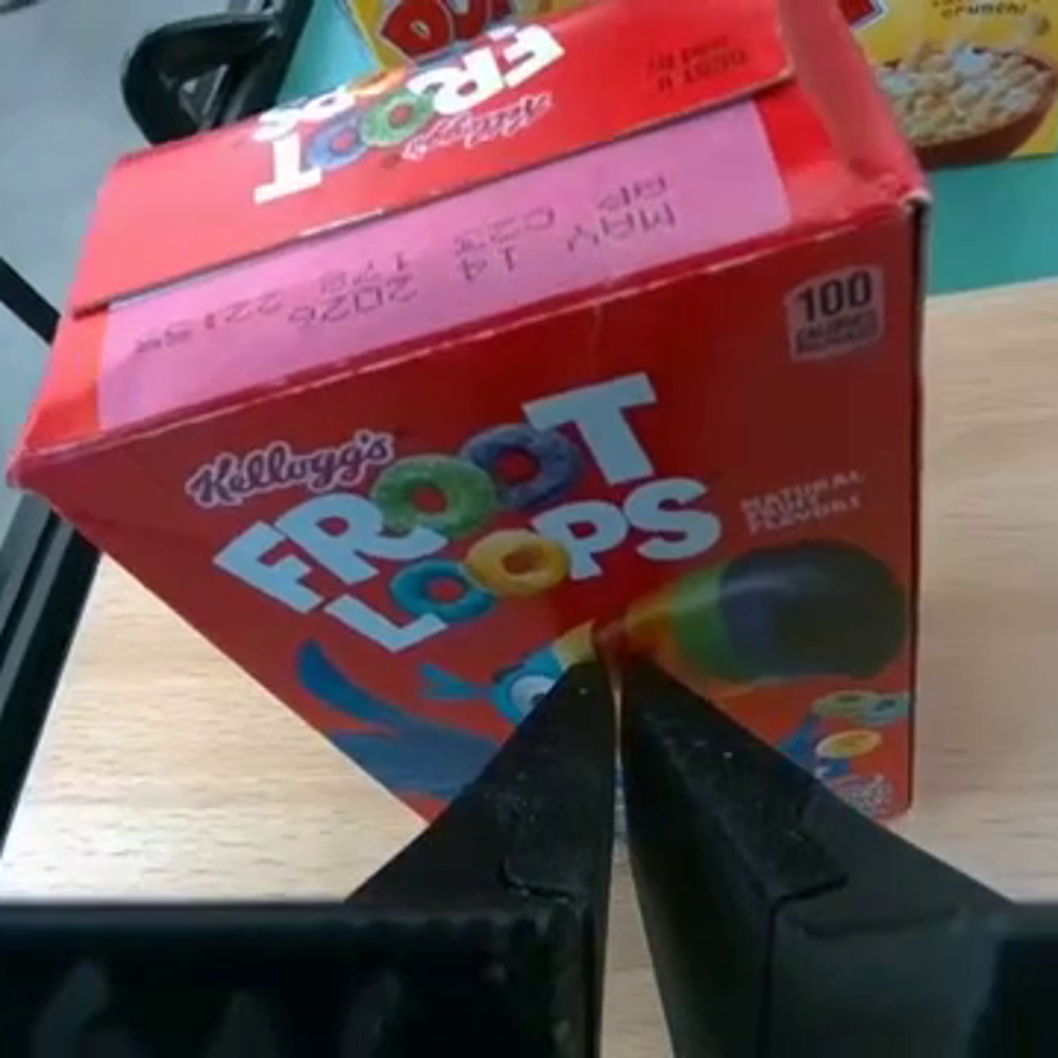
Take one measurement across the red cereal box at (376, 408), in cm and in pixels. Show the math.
True size ≈ 7.4 cm
Opposite edges: (36, 408), (918, 408)
Apparent size = 918 − 36 = 882 px
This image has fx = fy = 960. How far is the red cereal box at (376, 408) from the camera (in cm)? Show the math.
Distance from the camera = focal length × true size / apparent size = 960 × 7.4 / 882 = 8.1 cm
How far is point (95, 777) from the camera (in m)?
0.22
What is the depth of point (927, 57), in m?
0.25
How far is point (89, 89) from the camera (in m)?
2.41
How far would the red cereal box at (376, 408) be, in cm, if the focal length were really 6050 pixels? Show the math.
Distance from the camera = focal length × true size / apparent size = 6050 × 7.4 / 882 = 50.8 cm
